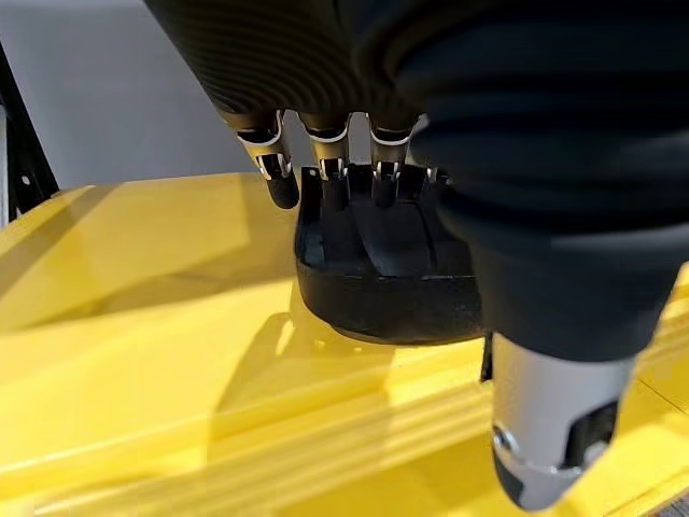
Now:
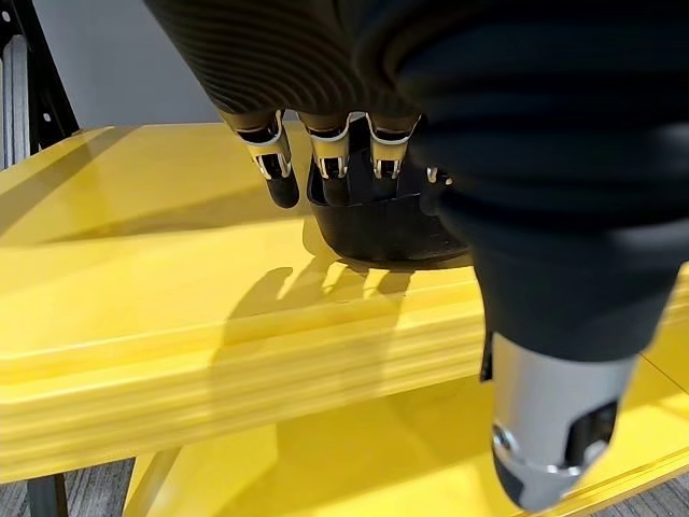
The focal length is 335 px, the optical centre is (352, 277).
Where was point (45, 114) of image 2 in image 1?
[24, 177]
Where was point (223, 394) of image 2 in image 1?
[218, 493]
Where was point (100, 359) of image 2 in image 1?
[87, 469]
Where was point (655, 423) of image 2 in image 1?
[656, 444]
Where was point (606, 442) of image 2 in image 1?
on the gripper
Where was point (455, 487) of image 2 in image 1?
out of view
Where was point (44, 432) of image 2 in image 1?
out of view
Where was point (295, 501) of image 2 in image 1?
out of view
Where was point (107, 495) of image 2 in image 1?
out of view
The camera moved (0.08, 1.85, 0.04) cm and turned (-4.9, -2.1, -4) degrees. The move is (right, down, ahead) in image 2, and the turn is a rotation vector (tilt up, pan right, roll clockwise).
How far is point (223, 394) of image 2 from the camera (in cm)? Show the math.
Same point in image 1: (218, 493)
Lens distortion: small
With the camera's turn undone = (218, 493) rotated by (4.9, 2.1, 4) degrees = (225, 443)
Shift in y = 443 - 394 = 49 px
Pixels from centre = 443 - 277 = 166 px
Depth = (focal length * move down - pixels from centre * move ahead) / shift = (335 * 1.85 - 166 * 0.04) / 49 = (619.75 - 6.64) / 49 = 613.11 / 49 = 12.5 cm
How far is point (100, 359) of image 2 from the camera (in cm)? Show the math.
Same point in image 1: (87, 469)
Lens distortion: small
With the camera's turn undone = (87, 469) rotated by (4.9, 2.1, 4) degrees = (106, 411)
Shift in y = 411 - 359 = 52 px
Pixels from centre = 411 - 277 = 134 px
Depth = (focal length * move down - pixels from centre * move ahead) / shift = (335 * 1.85 - 134 * 0.04) / 52 = (619.75 - 5.36) / 52 = 614.39 / 52 = 11.8 cm
